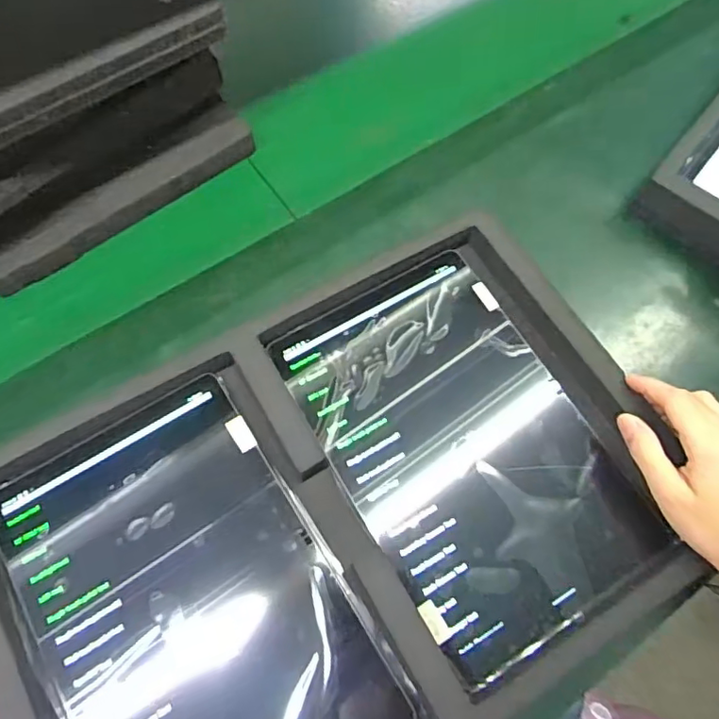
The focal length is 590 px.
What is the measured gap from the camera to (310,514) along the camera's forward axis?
1.252ft

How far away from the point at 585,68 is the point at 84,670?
0.626 metres

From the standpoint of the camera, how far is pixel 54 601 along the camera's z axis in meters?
0.352

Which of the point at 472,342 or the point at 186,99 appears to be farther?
the point at 186,99

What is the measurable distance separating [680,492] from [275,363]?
268 millimetres

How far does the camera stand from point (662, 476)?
1.157 feet

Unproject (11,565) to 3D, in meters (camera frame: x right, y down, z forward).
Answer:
(-0.209, 0.124, 0.353)

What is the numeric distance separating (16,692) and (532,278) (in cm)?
41.3

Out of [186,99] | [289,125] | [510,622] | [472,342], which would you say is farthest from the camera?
[289,125]

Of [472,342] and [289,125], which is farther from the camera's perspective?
[289,125]

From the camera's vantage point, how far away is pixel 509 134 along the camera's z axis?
519 millimetres

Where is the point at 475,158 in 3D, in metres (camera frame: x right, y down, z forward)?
(0.099, -0.173, 0.502)

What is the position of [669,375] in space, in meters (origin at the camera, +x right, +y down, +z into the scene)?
(0.233, 0.012, 0.440)

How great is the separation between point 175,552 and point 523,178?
1.291 feet

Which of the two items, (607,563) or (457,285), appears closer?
(607,563)

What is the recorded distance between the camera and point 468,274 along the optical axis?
442mm

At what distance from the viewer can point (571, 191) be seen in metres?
0.489

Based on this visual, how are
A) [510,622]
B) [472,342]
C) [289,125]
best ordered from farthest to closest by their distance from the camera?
[289,125] > [472,342] > [510,622]

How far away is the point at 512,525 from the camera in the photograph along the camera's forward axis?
1.251ft

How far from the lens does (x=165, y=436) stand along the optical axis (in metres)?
0.398

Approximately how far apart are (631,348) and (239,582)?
0.330 m

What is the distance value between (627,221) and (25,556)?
0.499 m

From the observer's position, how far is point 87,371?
43.5 centimetres
